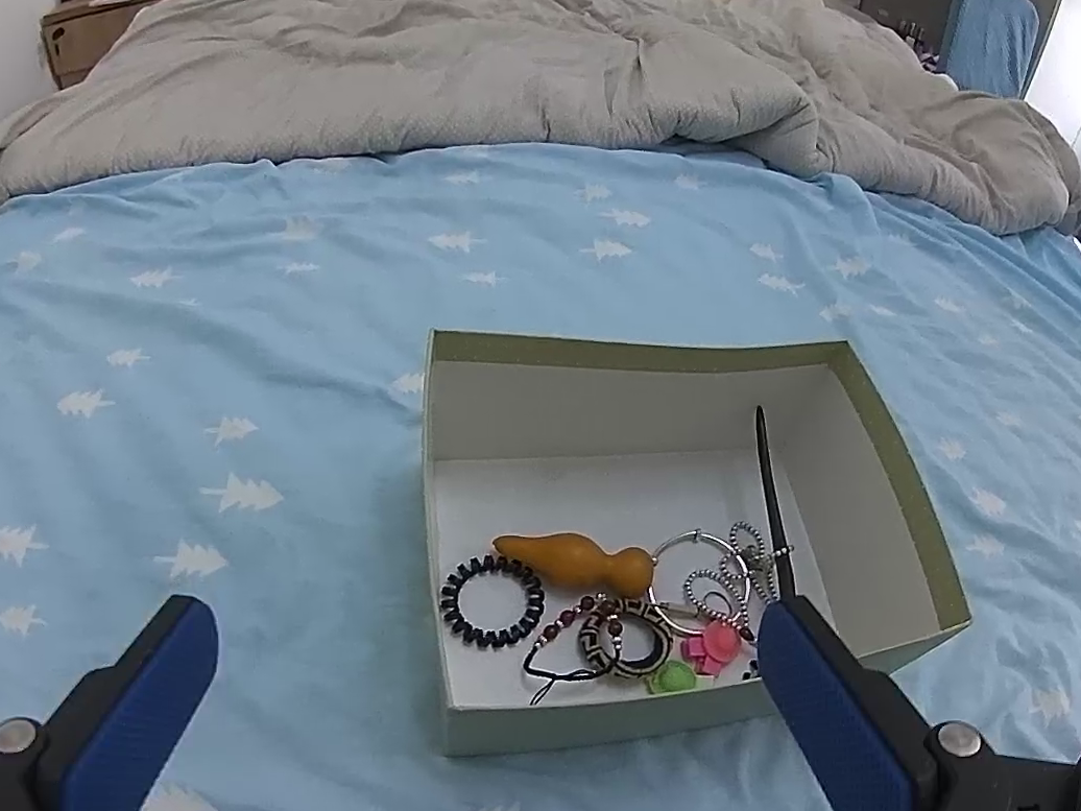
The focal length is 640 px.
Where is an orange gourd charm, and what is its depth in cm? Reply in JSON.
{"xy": [573, 559], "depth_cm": 32.8}
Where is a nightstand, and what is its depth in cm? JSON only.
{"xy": [98, 22], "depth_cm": 105.7}
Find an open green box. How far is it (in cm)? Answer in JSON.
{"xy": [902, 466], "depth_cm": 28.0}
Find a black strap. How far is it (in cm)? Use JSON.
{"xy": [769, 492], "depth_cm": 34.0}
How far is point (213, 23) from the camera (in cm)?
79.4
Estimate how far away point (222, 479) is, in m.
0.363
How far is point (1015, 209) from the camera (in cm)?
64.0
